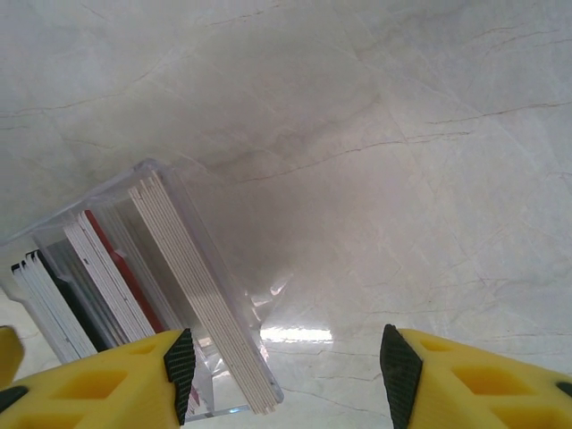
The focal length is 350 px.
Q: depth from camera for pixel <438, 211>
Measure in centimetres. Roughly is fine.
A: Estimated at 18 centimetres.
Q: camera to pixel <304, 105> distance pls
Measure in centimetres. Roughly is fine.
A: It's 17 centimetres away.
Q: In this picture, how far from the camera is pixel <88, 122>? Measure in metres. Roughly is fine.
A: 0.18 metres, roughly.
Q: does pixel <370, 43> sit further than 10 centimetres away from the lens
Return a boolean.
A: true
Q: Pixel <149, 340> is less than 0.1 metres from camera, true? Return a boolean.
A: true
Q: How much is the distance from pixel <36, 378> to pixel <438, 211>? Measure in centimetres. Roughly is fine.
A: It comes to 17 centimetres.
